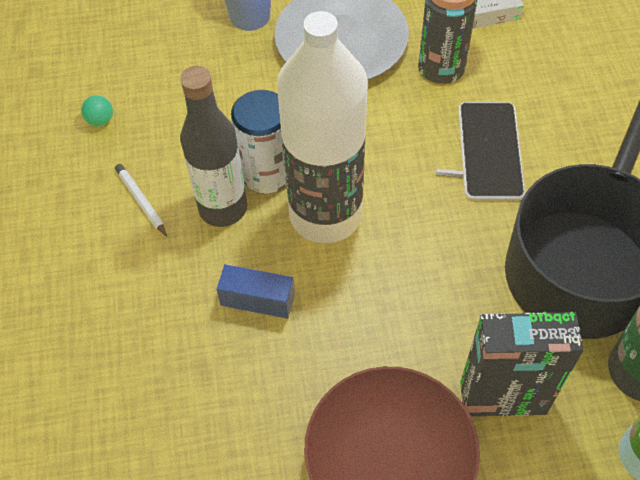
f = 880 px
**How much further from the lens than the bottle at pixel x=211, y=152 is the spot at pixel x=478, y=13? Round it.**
roughly 25 cm

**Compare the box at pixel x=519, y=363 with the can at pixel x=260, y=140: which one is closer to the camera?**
the box

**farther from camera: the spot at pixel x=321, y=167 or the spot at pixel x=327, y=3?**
the spot at pixel x=327, y=3

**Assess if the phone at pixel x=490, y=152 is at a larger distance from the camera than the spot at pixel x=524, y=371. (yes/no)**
yes

